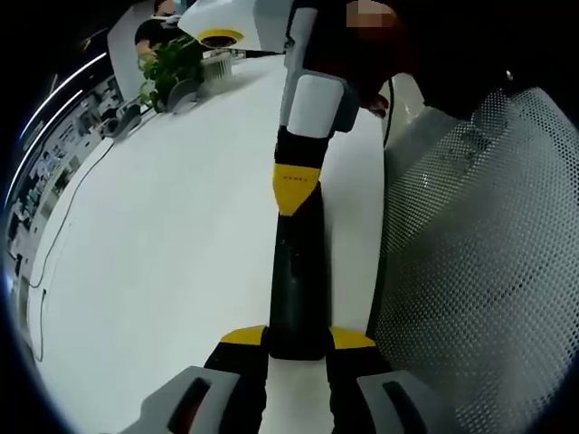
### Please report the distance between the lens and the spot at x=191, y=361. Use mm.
Somewhere near 107 mm.

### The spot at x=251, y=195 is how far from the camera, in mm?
Roughly 188 mm.

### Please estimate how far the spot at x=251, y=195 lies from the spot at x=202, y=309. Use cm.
They're about 11.9 cm apart.

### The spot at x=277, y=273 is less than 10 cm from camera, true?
No

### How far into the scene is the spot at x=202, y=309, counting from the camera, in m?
0.131 m.

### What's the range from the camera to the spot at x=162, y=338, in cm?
I'd estimate 11.4 cm.

